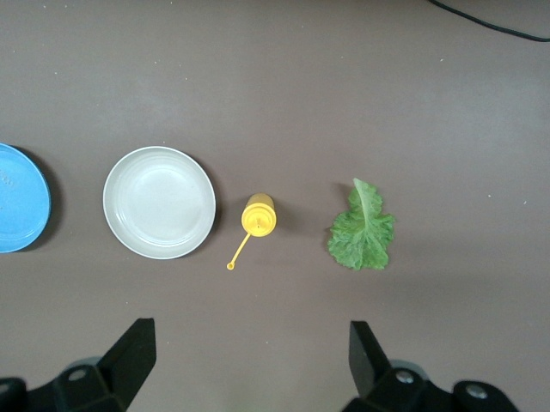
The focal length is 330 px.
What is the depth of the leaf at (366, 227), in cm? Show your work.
Physical span: about 13.8 cm
Opposite edges: (349, 267), (381, 196)
Apparent span = sqrt((381 - 349)^2 + (267 - 196)^2) = 78 px
Depth = focal length * physical span / apparent span = 330 * 13.8 / 78 = 58.4 cm
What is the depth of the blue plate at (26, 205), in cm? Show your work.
Physical span: about 16.3 cm
Opposite edges: (25, 155), (25, 246)
Apparent span = 246 - 155 = 91 px
Depth = focal length * physical span / apparent span = 330 * 16.3 / 91 = 59.1 cm
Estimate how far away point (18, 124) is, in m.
0.587
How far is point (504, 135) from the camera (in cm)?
56.8
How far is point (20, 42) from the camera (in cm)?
56.7
